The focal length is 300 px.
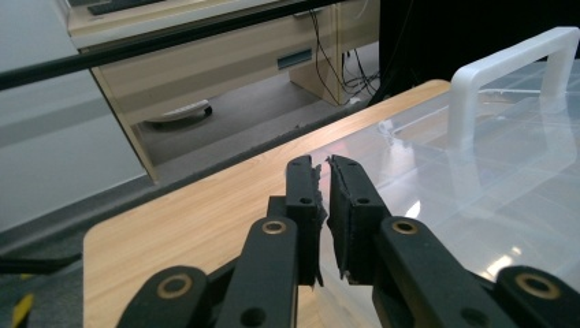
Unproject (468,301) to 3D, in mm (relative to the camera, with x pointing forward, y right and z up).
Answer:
(51, 31, -24)

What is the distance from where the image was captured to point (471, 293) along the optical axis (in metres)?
0.052

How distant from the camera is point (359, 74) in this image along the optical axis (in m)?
1.815

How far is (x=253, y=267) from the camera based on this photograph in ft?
0.194

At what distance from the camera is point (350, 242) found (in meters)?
0.080

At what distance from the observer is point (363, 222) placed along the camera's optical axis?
0.255ft

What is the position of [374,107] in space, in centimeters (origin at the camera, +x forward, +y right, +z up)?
(54.6, 15.4, 10.5)

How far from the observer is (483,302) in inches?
1.98

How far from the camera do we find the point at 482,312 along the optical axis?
0.159 ft

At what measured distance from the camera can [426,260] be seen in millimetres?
61

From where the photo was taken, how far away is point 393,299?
0.225ft

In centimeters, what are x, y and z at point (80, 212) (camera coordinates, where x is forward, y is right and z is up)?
(123.5, -88.1, -20.3)
